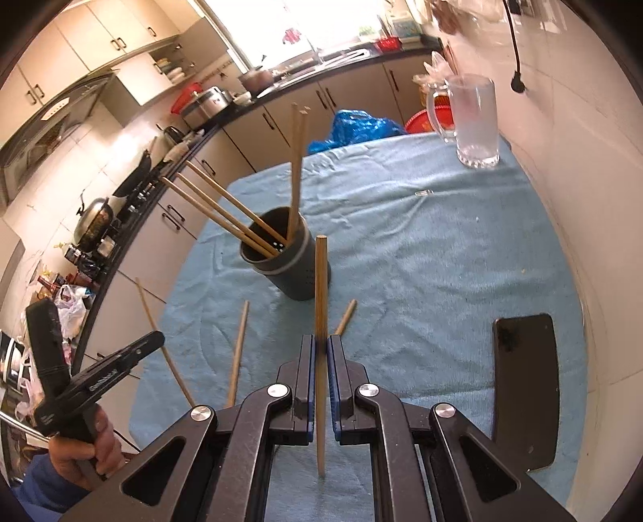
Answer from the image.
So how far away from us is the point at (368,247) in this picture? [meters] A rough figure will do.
0.33m

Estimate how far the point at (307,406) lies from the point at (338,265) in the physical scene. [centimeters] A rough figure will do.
27cm

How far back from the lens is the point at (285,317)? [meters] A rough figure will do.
0.33m

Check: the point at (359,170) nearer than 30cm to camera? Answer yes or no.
no

